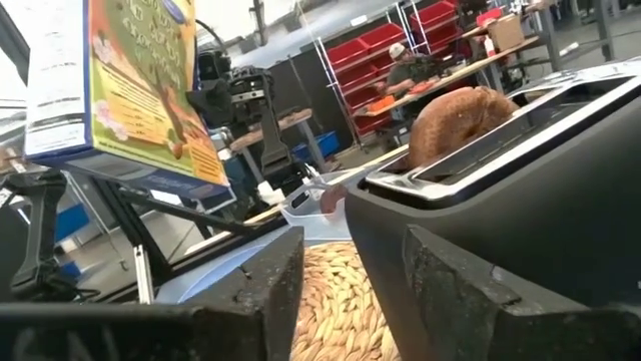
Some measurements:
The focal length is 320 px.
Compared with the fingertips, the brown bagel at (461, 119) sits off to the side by 8.2 centimeters right.
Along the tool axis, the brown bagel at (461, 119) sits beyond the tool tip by 12.2 centimeters.
